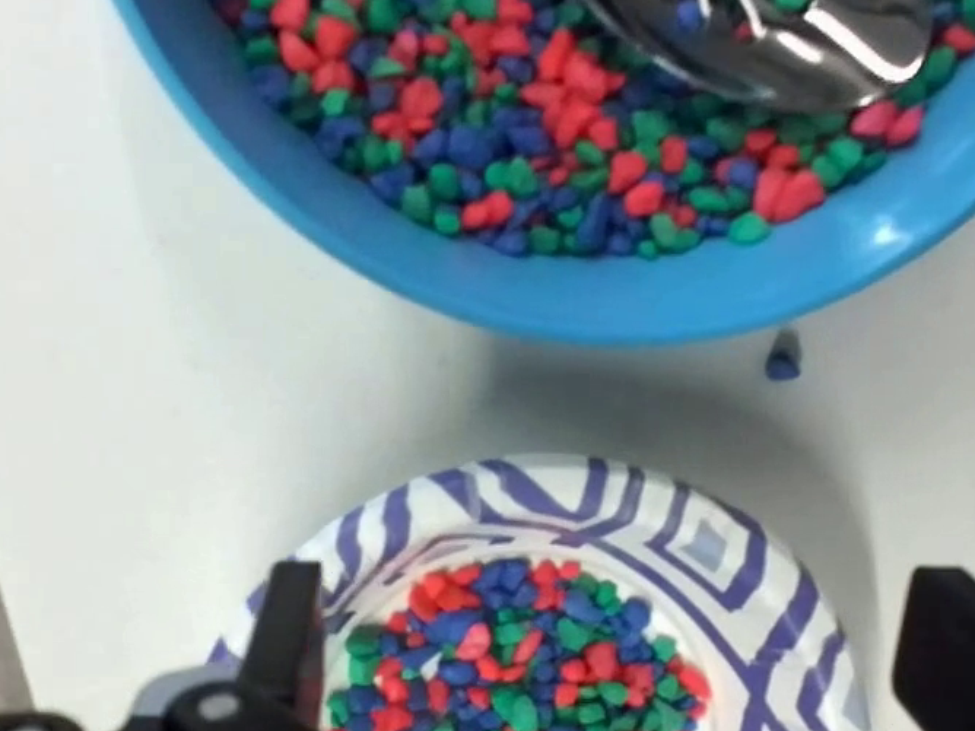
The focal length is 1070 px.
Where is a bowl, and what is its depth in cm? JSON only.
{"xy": [730, 288], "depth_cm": 18.3}
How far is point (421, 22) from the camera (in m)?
0.197
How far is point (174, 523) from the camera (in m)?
0.242
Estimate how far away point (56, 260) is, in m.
0.226
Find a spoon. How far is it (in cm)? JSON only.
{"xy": [828, 59], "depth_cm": 18.8}
